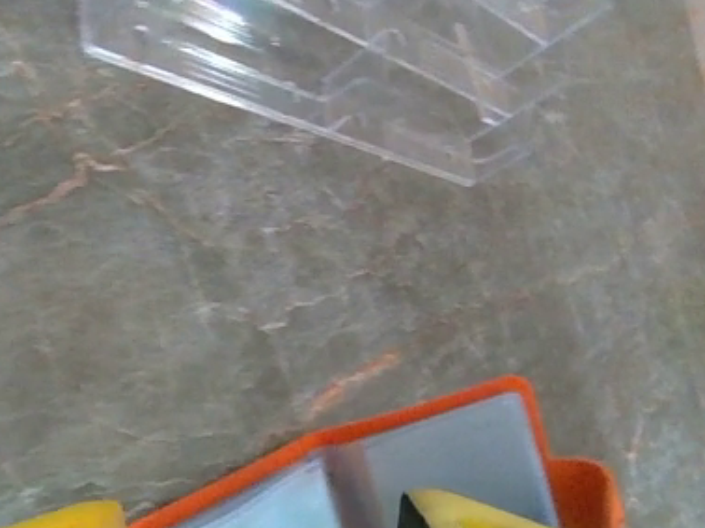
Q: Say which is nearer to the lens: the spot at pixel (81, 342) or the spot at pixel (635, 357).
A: the spot at pixel (81, 342)
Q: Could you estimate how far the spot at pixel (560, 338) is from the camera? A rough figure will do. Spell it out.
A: thirty-eight centimetres
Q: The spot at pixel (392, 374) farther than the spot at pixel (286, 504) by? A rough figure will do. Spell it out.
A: seven centimetres
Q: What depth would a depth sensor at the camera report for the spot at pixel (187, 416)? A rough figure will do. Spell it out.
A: twenty centimetres
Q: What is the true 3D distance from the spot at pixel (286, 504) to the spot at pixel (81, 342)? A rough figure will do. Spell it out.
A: seven centimetres
